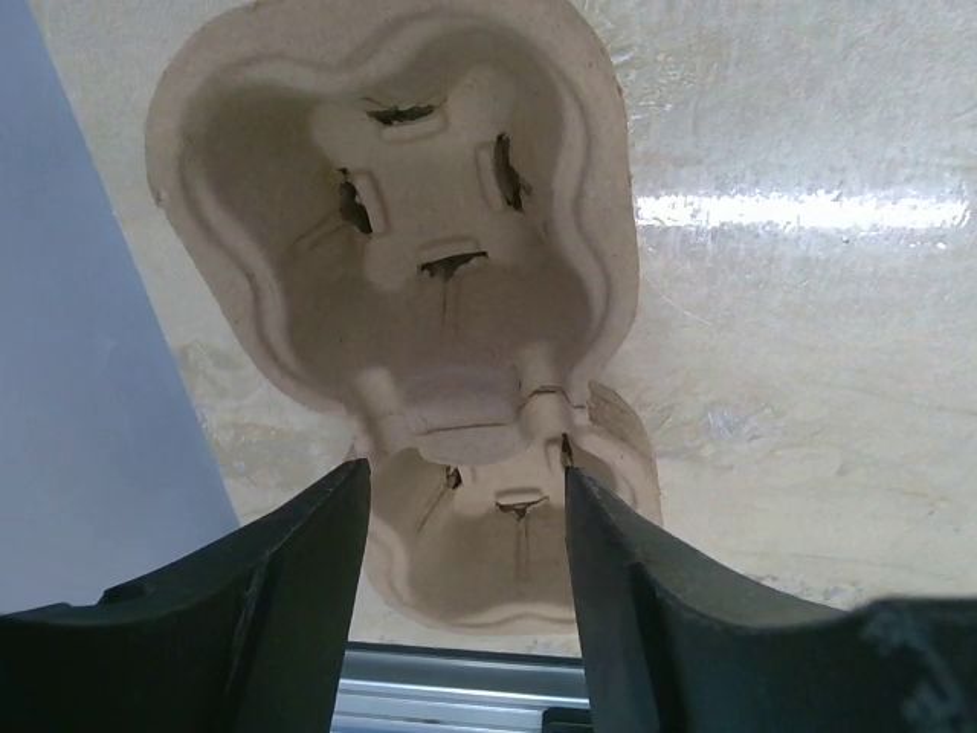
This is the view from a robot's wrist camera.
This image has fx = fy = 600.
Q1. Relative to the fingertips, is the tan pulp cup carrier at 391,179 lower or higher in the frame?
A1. higher

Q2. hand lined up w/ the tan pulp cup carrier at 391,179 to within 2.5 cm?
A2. no

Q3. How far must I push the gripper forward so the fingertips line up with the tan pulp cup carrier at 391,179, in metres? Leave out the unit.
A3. 0.074

